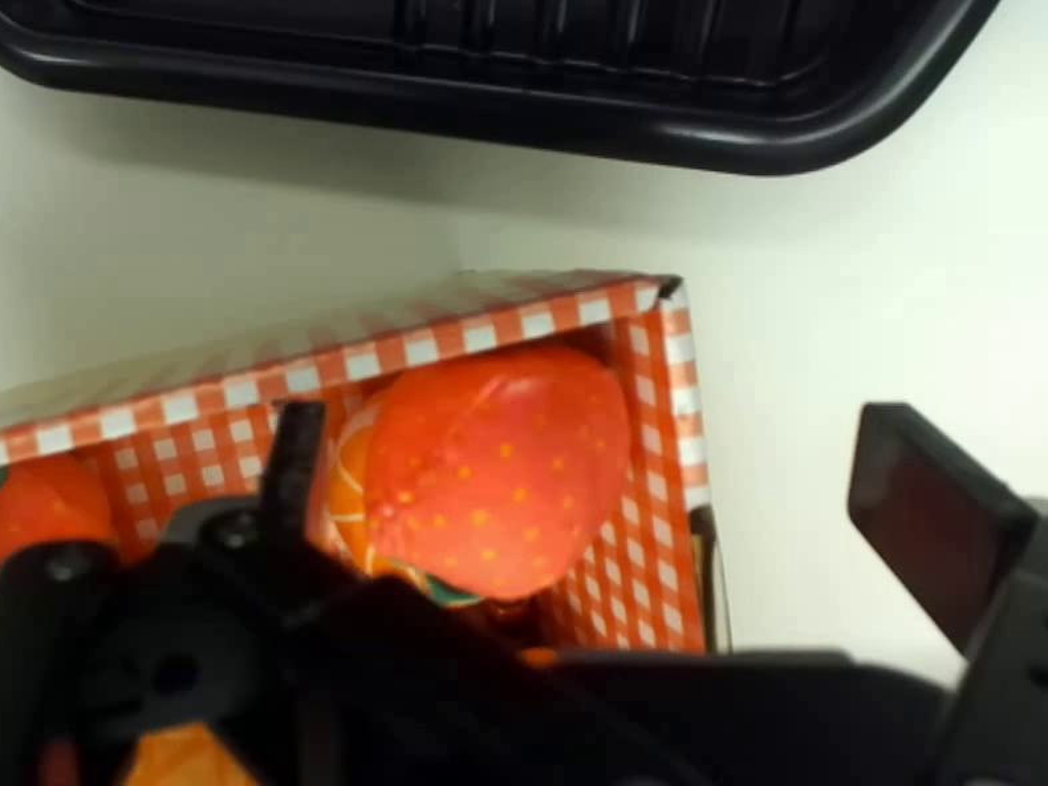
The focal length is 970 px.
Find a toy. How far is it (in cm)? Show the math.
Location: (496, 458)
Edge pixels: (365, 471), (626, 471)
Size in pixels = 626 - 365 = 261 px
Real size: about 4.9 cm
Depth = focal length * real size / size in pixels = 970 * 4.9 / 261 = 18.2 cm
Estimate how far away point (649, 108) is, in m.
0.212
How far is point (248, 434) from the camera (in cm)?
29.4
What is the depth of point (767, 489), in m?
0.269
